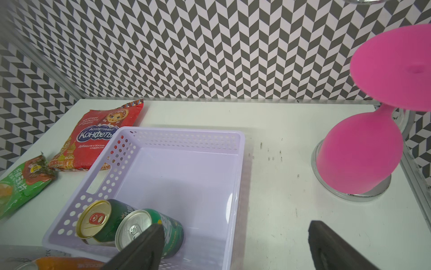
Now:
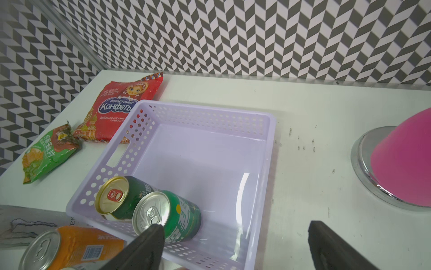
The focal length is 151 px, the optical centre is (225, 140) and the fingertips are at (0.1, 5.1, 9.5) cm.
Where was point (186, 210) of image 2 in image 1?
[167, 225]
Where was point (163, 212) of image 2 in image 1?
[144, 227]
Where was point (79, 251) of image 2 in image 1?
out of view
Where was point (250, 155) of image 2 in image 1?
[225, 169]
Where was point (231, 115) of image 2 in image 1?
[207, 135]
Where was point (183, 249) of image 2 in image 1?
[166, 264]
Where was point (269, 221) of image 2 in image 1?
[247, 227]
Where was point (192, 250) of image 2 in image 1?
[175, 265]
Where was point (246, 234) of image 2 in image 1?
[223, 242]
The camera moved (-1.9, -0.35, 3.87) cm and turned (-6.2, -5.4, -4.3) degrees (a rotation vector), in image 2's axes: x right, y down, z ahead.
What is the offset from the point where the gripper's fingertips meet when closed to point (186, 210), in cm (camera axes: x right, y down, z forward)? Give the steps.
In image 1: (167, 225)
Lens distortion: small, but non-square pixels can throw off triangulation
Estimated depth ≈ 23.3 cm
Right of the camera ≈ -6.2 cm
Down from the camera ≈ 10.1 cm
Offset = (right, down, depth) - fingertips = (-6.2, 10.1, 23.3) - (0.1, 5.1, 9.5) = (-6.3, 5.0, 13.8) cm
Is that point where the fingertips would close? no
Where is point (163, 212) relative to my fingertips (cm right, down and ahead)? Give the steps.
In image 1: (144, 227)
Lens distortion: small
With the camera's turn undone = (144, 227) rotated by (6.2, 5.4, 4.3) degrees = (160, 198)
Disparity in y = 198 - 212 = -14 px
Pixels from centre = 198 - 140 = 58 px
Depth = (focal length · move down - pixels from centre · move ahead) / disparity = (151 · (-0.35) - 58 · 3.87) / (-14) = (-52.85 - 224.46) / (-14) = -277.31 / (-14) = 19.8 cm
Right of the camera ≈ -8.3 cm
Down from the camera ≈ 8.8 cm
Offset = (right, down, depth) - fingertips = (-8.3, 8.8, 19.8) - (0.1, 5.1, 9.5) = (-8.4, 3.7, 10.3) cm
Is that point where the fingertips would close? no
